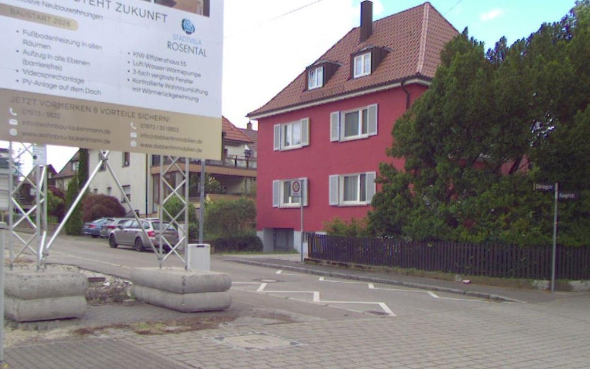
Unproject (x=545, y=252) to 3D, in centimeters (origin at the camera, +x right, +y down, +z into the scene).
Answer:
(671, 182, 1651)

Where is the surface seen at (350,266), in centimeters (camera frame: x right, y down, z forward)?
(184, 268, 2011)

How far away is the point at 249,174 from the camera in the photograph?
142ft

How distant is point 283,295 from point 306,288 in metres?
1.80

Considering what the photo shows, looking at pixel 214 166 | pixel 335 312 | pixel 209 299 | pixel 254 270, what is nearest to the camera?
pixel 209 299

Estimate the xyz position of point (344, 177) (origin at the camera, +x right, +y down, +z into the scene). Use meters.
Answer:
(2.25, -0.29, 27.81)

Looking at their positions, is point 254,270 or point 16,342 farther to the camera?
point 254,270

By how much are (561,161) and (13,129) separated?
13023 mm

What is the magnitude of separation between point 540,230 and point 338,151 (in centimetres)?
1282

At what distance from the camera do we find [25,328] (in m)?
7.50

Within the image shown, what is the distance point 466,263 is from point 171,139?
34.1 ft

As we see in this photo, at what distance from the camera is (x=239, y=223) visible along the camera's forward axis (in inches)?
1202

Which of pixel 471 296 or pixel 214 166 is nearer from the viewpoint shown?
pixel 471 296

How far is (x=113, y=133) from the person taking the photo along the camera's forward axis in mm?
9359

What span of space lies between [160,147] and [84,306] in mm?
2962

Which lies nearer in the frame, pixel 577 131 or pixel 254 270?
pixel 577 131

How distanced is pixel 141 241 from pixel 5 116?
1812 centimetres

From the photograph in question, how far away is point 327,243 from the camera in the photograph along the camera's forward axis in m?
21.2

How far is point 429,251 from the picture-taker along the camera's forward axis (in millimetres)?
18265

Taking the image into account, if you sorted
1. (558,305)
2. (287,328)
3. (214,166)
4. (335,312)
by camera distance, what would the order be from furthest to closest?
(214,166) > (558,305) > (335,312) > (287,328)

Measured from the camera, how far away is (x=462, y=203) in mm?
17316

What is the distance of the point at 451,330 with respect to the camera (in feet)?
29.9

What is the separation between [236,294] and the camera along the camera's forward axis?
39.7 ft
